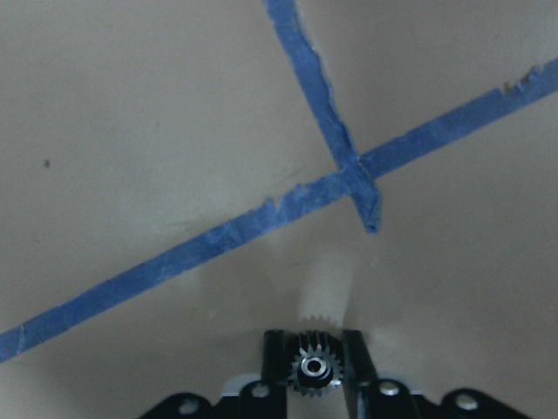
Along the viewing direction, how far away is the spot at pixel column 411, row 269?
Close to 14.9 centimeters.

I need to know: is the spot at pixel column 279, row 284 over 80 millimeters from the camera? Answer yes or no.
Yes

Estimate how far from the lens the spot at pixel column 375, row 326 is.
Estimated at 15.4 centimeters.

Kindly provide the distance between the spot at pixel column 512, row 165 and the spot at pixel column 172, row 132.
My estimate is 11.8 centimeters.

